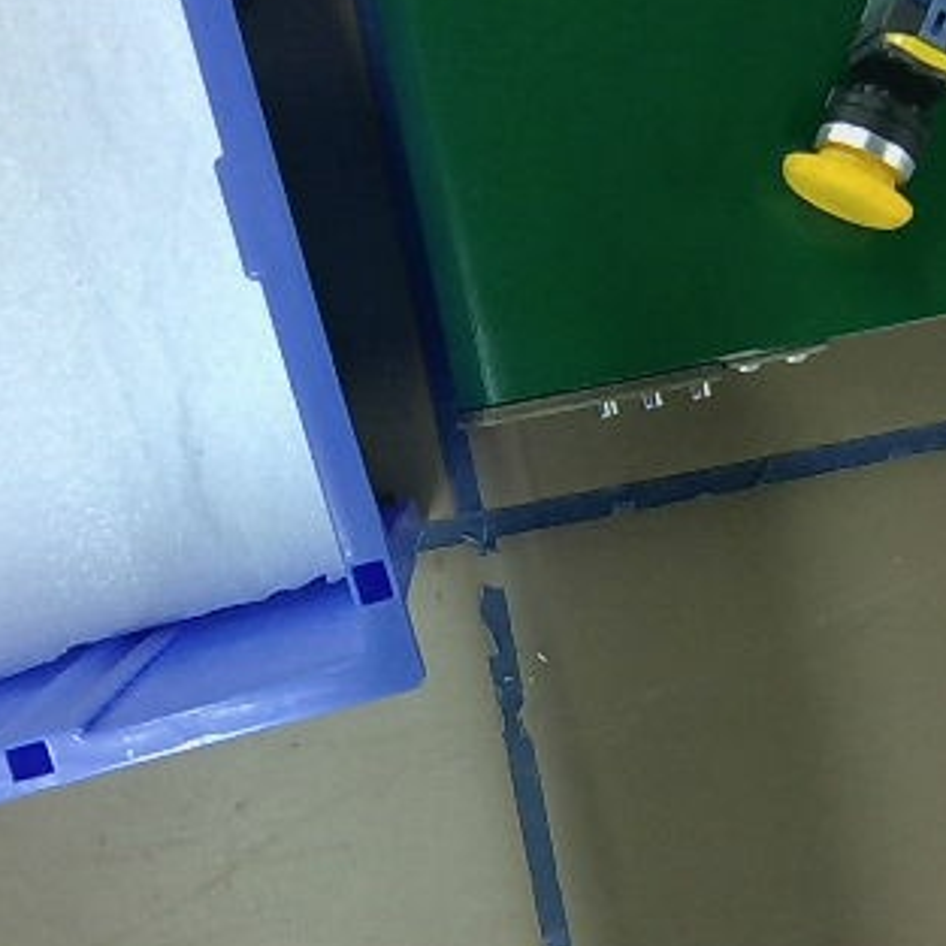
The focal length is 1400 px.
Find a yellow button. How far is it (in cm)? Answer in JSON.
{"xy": [856, 185], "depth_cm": 38.8}
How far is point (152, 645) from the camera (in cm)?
44.6
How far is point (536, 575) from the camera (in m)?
0.497
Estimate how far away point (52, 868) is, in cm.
50.0
